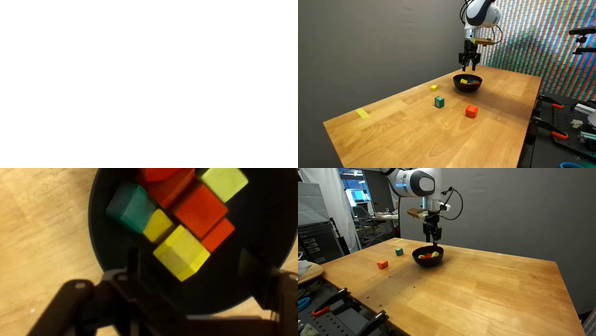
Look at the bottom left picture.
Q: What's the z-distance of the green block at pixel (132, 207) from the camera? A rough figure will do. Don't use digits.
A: Twenty-one centimetres
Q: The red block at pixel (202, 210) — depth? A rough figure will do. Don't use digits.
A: Twenty-two centimetres
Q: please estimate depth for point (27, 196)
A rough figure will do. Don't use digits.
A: Twenty-four centimetres
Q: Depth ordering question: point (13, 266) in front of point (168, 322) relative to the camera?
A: No
